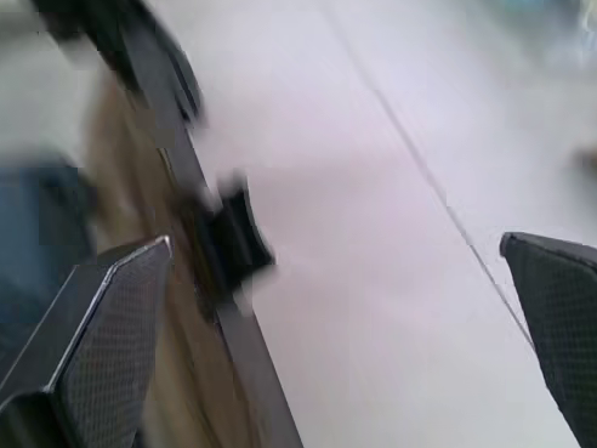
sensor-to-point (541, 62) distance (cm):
43.9
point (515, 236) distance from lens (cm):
10.3
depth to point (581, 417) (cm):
7.9
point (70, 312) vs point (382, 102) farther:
point (382, 102)
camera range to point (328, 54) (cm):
36.3
